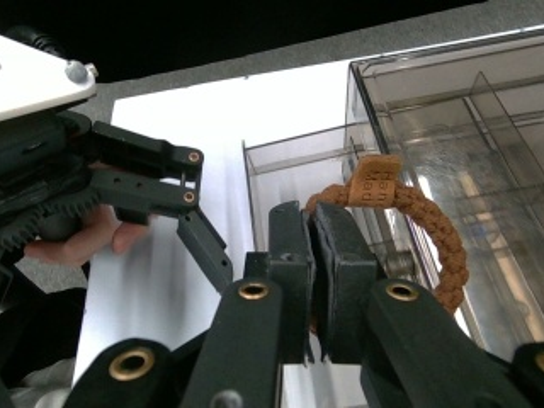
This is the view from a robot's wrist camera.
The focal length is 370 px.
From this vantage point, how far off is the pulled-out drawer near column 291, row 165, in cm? 24.3
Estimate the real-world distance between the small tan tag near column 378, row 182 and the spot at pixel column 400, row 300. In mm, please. 31
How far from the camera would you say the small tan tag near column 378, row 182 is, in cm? 8.8
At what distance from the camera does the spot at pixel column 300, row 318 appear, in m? 0.077
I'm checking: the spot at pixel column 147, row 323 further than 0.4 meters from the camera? No
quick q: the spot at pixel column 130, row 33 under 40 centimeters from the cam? No
